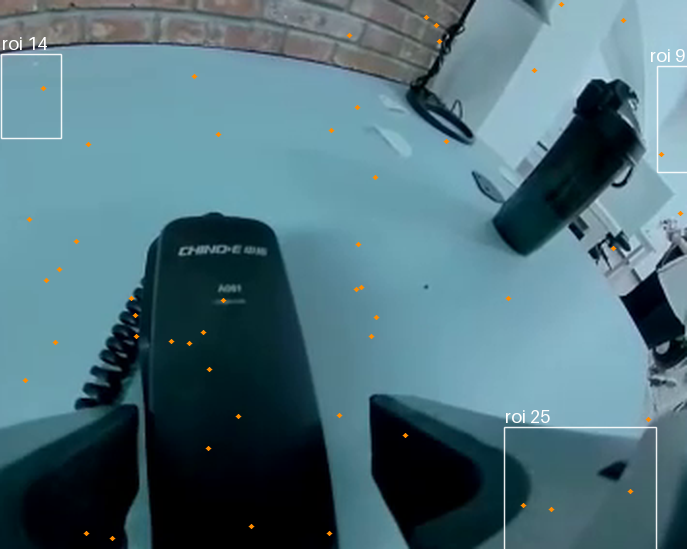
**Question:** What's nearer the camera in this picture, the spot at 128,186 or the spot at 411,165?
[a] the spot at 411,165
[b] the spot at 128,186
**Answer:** b

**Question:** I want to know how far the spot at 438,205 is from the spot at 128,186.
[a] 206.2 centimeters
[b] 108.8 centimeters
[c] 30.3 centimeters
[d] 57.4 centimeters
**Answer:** c

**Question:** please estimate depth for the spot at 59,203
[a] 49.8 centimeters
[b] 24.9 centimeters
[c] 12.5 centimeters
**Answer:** c

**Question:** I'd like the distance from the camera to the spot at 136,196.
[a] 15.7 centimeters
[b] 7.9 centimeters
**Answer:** a

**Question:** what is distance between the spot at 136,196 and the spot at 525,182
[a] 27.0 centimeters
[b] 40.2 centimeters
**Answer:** b

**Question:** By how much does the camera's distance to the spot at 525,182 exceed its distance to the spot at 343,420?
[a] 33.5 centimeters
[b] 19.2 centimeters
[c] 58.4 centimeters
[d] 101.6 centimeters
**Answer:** b

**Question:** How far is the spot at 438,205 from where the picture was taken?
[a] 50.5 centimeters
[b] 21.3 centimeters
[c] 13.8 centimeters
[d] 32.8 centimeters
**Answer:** d

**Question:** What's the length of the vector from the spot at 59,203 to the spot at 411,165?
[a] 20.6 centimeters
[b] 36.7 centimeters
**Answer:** b

